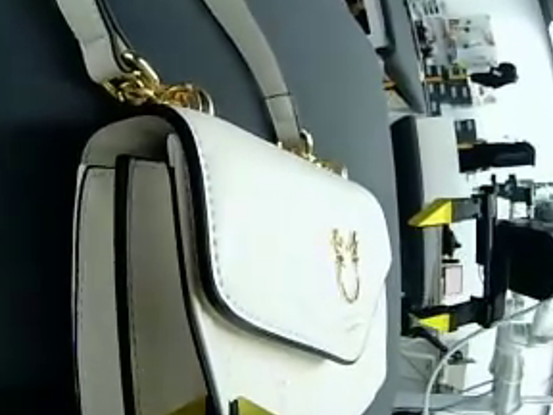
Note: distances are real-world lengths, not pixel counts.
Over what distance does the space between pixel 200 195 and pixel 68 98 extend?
0.061m

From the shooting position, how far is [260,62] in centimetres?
23.9

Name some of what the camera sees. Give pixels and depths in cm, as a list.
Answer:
- bag [279,241]: 13.5 cm

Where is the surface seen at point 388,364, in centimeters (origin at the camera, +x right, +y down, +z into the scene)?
(19.9, 26.0, 64.3)

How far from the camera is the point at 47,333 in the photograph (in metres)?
0.104

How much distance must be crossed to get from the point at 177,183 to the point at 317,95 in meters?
0.278

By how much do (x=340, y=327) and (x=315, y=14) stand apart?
0.341 meters

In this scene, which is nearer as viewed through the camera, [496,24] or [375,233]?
[375,233]

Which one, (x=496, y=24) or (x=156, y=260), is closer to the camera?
(x=156, y=260)

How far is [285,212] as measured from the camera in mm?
143

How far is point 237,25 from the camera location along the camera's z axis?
0.718 feet

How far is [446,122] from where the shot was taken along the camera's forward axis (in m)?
1.478

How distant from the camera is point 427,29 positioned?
4.664m

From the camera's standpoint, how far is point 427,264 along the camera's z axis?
4.920 feet

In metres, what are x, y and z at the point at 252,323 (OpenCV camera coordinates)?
(-0.007, 0.033, 0.113)

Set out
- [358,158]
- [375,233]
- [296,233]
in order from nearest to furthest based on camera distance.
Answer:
[296,233] → [375,233] → [358,158]

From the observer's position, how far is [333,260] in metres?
0.172

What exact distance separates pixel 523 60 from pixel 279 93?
5253 mm
